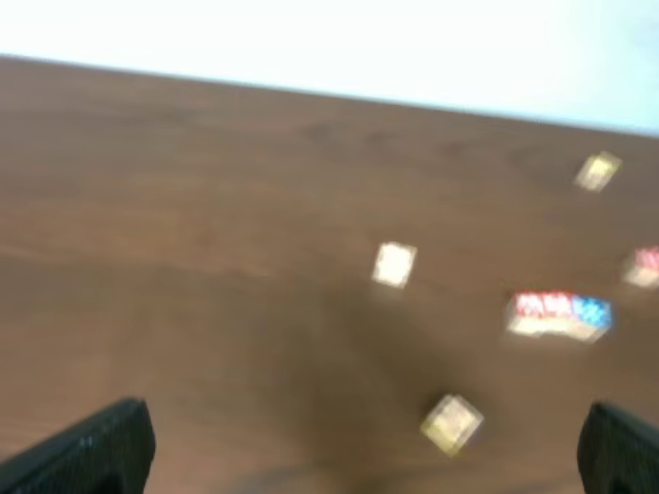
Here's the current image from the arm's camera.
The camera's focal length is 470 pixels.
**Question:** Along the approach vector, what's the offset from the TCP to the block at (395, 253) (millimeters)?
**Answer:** 377 millimeters.

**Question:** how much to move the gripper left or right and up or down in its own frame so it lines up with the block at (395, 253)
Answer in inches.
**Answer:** Right: 1.4 inches and down: 5.5 inches.

